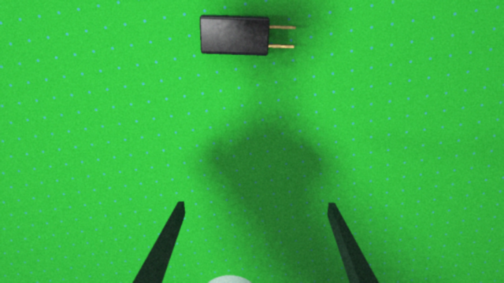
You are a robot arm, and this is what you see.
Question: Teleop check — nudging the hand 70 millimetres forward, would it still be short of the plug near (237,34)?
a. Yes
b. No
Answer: a.

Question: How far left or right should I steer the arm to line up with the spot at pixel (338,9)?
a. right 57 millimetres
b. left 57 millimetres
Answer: a.

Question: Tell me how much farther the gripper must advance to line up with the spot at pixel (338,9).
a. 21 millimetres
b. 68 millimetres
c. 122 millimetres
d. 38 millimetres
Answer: c.

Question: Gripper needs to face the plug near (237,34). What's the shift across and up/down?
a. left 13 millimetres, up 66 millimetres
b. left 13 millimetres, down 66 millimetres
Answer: a.

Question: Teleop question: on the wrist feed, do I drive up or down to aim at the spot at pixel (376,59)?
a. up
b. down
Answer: a.

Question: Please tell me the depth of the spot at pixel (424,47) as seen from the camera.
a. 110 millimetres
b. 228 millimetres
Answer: b.

